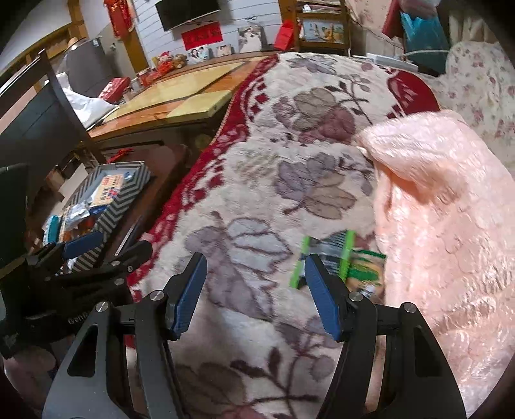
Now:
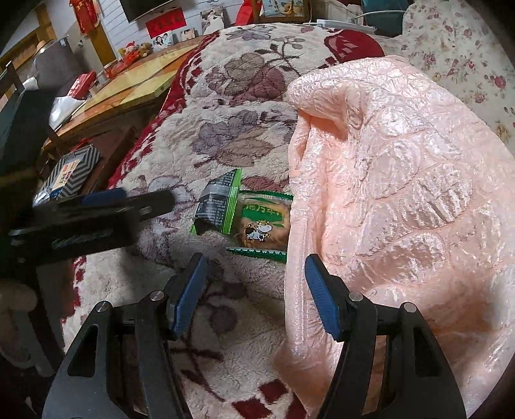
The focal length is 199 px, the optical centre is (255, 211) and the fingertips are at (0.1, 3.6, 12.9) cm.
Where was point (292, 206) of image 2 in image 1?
[387, 266]
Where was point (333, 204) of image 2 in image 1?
[416, 264]
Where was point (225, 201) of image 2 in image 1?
[339, 263]
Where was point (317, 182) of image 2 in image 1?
[408, 246]
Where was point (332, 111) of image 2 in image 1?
[424, 181]
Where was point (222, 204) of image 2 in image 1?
[337, 266]
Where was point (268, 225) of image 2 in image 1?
[371, 285]
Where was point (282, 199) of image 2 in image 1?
[376, 258]
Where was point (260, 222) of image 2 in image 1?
[365, 282]
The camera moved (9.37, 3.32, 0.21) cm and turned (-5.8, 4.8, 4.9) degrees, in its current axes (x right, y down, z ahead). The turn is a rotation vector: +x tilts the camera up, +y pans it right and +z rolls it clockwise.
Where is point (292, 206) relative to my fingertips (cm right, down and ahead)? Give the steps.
Same point in image 1: (387, 266)
Lens distortion: too large to triangulate
Depth by eye ≈ 18.2 cm
Right of the camera = (x - centre x) · depth / focal length = (292 - 255) · 18.2 / 199 = 3.4 cm
Down from the camera = (y - centre y) · depth / focal length = (206 - 211) · 18.2 / 199 = -0.5 cm
From the fingertips = (right, down, depth) - fingertips = (3.4, -0.5, 18.2) - (0.1, 3.6, 12.9) = (3.3, -4.1, 5.3) cm
Between the fingers? no
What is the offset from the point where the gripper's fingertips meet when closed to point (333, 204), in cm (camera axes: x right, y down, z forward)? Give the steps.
Same point in image 1: (416, 264)
Lens distortion: too large to triangulate
Depth by eye ≈ 16.8 cm
Right of the camera ≈ 7.0 cm
Down from the camera ≈ -0.6 cm
From the fingertips = (right, down, depth) - fingertips = (7.0, -0.6, 16.8) - (0.1, 3.6, 12.9) = (6.9, -4.2, 3.9) cm
Between the fingers? no
